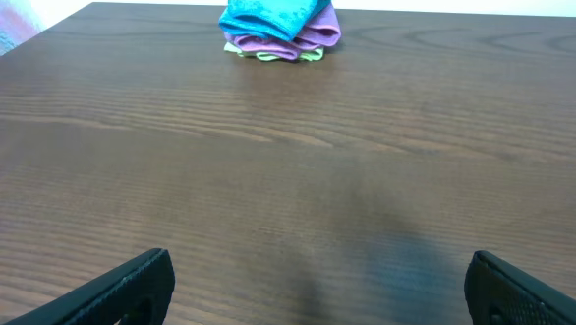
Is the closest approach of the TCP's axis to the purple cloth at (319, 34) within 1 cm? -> No
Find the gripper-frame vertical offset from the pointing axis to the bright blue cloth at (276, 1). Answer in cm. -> The gripper should go 6.8 cm up.
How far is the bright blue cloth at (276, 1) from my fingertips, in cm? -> I estimate 37.0 cm.
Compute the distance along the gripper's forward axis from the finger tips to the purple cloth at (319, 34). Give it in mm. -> Approximately 380 mm.
